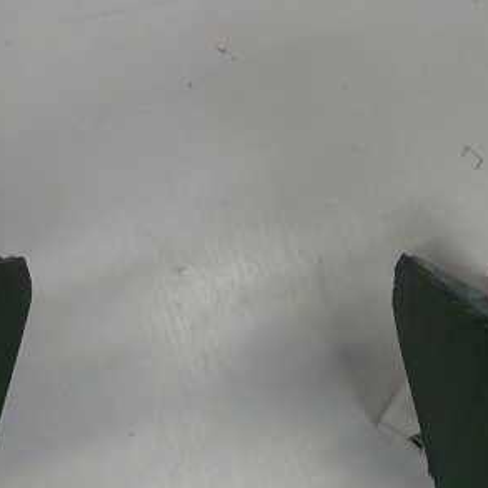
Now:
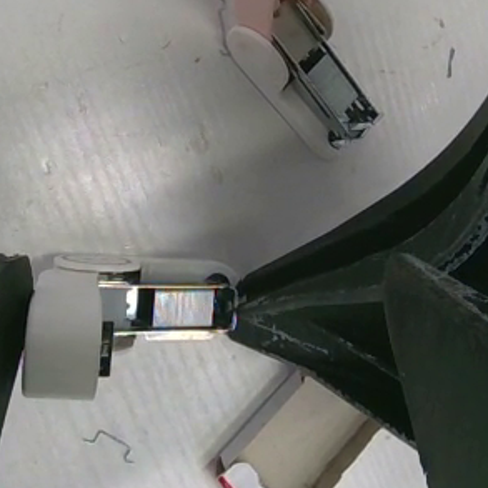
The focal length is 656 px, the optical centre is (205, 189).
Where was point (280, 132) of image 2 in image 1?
out of view
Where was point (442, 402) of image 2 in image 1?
on the gripper
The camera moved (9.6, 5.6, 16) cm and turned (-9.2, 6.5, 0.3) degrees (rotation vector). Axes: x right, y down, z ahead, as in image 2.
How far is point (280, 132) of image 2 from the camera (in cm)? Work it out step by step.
Match in image 1: out of view, so can't triangulate
Depth by eye: about 23.6 cm
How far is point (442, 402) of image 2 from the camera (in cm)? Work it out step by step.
Match in image 1: it moves with the camera, so can't triangulate
Depth by eye: about 11.3 cm
